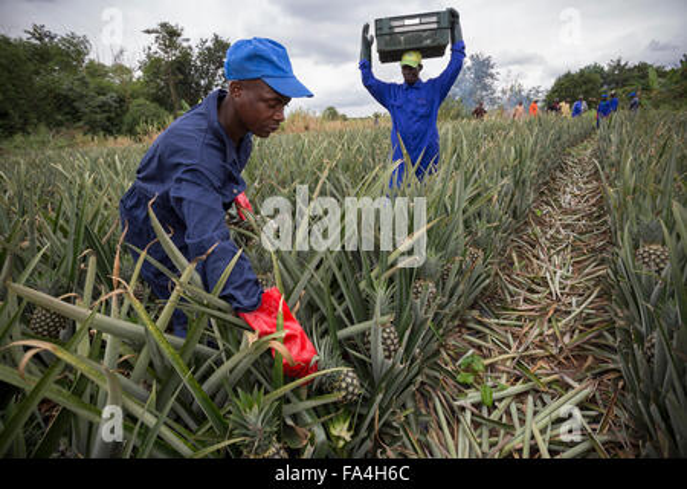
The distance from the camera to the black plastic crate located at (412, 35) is 319 centimeters.
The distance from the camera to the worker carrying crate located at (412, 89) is 301 centimeters.
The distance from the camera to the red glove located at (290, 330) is 101 centimeters.
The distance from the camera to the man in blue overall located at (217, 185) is 119 centimeters.
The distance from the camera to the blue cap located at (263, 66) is 120 centimeters.
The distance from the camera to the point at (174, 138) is 120 centimeters.
